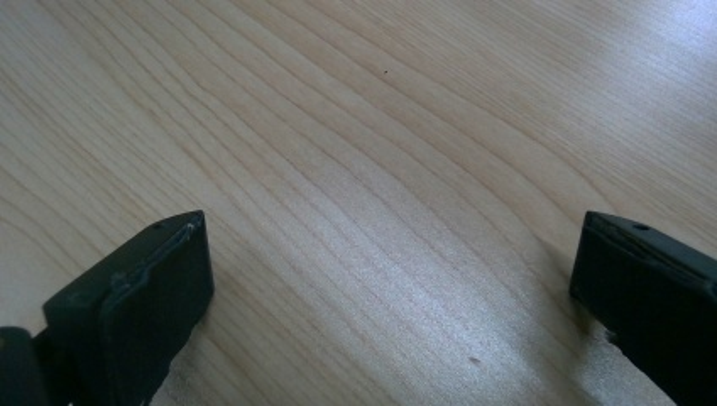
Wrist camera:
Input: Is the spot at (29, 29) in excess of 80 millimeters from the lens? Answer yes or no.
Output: yes
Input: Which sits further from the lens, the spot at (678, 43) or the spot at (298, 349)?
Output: the spot at (678, 43)
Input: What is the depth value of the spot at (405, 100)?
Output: 126 millimeters
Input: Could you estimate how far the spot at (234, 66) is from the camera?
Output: 133 millimeters
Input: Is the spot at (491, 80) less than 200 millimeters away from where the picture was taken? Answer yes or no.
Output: yes
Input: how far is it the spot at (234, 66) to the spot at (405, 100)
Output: 63 millimeters
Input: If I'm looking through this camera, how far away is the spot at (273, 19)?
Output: 144 millimeters
